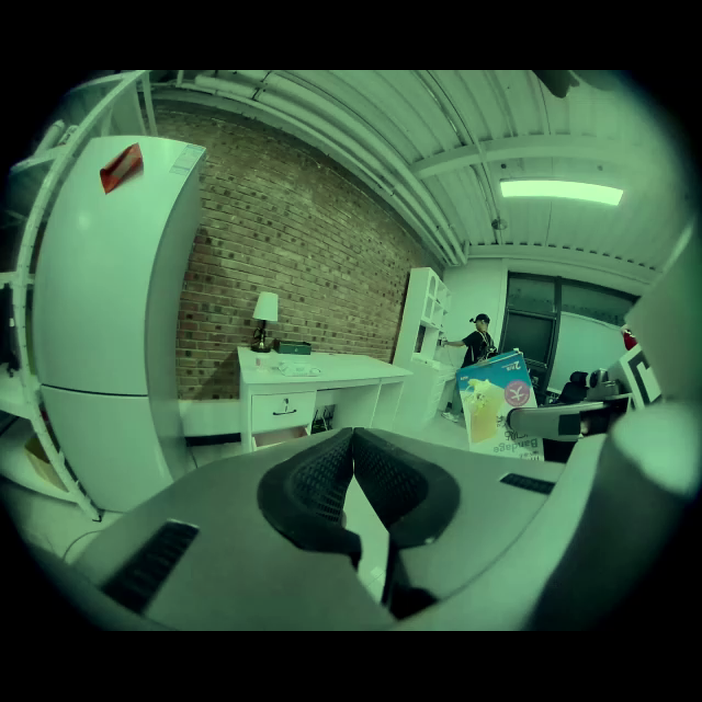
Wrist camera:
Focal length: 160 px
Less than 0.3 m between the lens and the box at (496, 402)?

Yes

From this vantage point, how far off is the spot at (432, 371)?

I'd estimate 1.86 m.

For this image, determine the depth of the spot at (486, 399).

I'd estimate 0.16 m.

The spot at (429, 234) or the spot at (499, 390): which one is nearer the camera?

It's the spot at (499, 390).

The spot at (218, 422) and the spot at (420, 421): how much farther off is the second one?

Just about 0.89 m.

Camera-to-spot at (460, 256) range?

2.60 m from the camera.

